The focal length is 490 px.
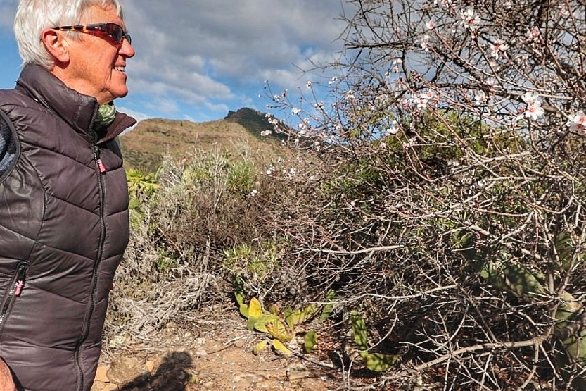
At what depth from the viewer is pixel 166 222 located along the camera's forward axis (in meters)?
5.19

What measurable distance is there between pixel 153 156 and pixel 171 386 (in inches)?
591

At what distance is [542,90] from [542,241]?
2.70ft

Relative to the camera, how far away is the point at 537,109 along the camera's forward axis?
2.32m

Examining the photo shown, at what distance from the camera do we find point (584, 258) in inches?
111

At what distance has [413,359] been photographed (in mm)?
3644

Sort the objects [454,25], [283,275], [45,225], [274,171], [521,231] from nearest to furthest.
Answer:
[45,225], [521,231], [454,25], [283,275], [274,171]

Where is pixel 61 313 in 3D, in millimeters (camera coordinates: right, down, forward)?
(-660, 335, 1428)

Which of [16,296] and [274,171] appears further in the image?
[274,171]

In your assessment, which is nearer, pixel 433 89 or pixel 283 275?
pixel 433 89

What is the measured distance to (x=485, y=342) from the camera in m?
3.18

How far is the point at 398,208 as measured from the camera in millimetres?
3257

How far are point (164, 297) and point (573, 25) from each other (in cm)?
394

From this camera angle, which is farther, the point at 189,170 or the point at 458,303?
the point at 189,170

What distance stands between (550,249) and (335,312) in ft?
7.16

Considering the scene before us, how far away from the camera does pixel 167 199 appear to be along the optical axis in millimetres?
5418

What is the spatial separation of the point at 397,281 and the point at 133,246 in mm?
2841

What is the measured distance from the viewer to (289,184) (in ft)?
16.5

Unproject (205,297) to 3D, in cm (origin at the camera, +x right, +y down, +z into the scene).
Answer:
(-88, 102, 503)

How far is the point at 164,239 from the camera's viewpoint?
5391 mm

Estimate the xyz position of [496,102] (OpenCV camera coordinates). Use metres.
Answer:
(1.21, -0.56, 2.89)

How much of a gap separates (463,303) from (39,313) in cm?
252

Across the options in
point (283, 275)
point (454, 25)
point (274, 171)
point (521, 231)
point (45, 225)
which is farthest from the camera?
point (274, 171)
